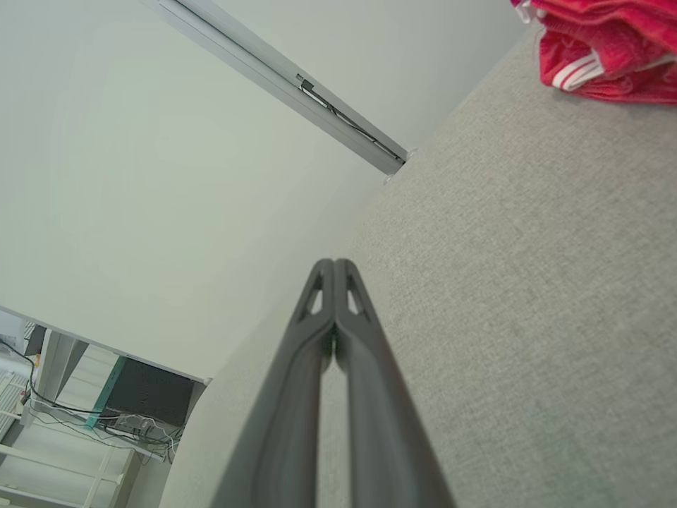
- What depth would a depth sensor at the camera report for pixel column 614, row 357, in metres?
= 0.138
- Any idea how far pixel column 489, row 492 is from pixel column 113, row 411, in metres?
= 2.526
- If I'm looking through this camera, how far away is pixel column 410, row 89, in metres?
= 0.609
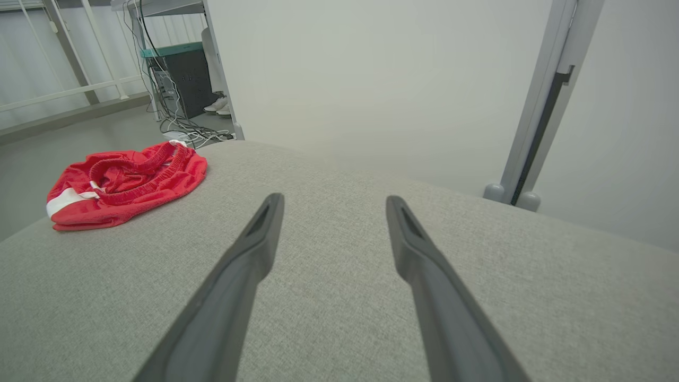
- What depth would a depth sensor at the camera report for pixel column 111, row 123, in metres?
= 2.269
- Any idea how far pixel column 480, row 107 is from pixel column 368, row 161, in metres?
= 0.331
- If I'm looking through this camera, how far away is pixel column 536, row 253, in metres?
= 0.257
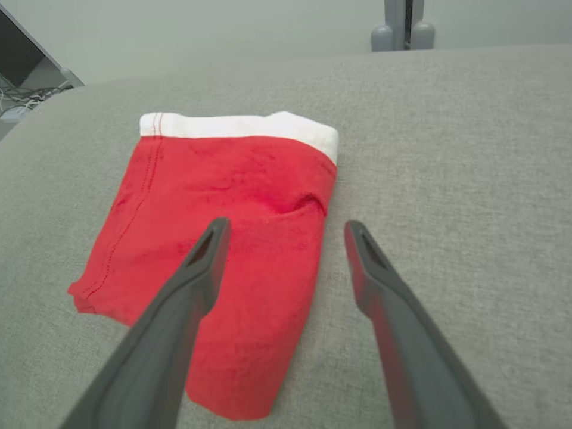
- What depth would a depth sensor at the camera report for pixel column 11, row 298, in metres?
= 0.256
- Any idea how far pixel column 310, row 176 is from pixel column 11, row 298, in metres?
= 0.291
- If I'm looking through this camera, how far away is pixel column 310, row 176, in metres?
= 0.172
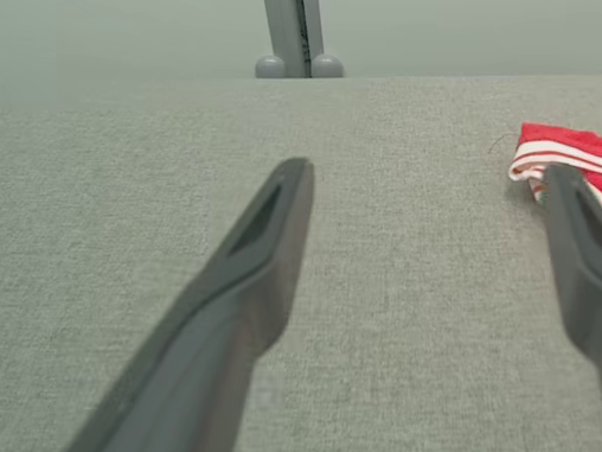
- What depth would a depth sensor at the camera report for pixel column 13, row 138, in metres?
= 0.404
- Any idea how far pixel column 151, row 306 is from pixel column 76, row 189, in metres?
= 0.108
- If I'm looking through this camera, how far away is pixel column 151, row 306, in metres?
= 0.272
